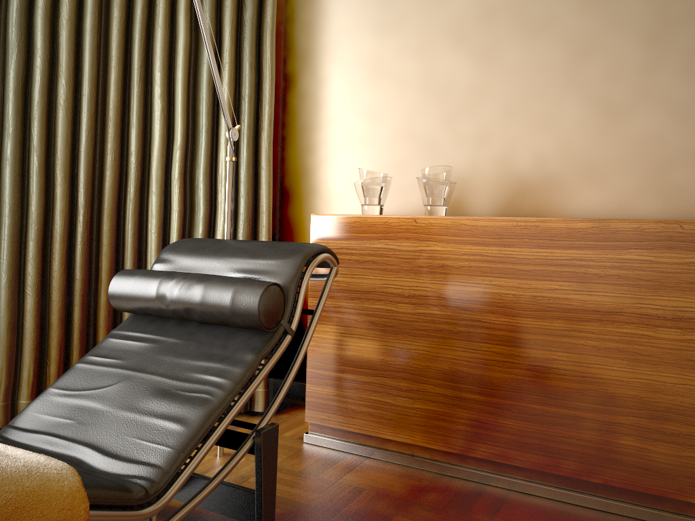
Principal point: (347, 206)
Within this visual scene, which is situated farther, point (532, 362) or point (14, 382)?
point (14, 382)

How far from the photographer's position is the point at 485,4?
2515 mm

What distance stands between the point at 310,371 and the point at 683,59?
1.80 m

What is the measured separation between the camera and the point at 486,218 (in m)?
2.03

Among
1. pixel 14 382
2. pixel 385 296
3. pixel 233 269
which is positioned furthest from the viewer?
pixel 14 382

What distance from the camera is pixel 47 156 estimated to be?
8.19 ft

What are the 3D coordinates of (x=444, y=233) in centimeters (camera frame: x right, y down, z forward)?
(34, 10, 210)

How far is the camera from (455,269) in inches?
81.8

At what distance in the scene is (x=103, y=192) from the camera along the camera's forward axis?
102 inches

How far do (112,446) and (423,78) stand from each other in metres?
1.90

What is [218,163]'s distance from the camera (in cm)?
268

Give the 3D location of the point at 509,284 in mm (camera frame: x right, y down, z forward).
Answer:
(536, 259, 1987)

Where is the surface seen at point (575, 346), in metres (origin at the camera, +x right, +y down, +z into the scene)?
(0.72, 0.44, 1.88)

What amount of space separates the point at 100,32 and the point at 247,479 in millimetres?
1910

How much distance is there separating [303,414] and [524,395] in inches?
44.0

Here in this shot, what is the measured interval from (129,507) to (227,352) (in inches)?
18.0

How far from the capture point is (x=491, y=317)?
6.60 feet

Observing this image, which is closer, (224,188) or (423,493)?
(423,493)

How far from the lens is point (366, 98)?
2763 millimetres

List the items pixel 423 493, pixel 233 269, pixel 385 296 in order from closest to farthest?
pixel 233 269 < pixel 423 493 < pixel 385 296

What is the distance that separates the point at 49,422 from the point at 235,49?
1774 millimetres

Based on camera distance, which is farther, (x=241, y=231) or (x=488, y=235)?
(x=241, y=231)

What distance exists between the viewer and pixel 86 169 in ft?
8.29
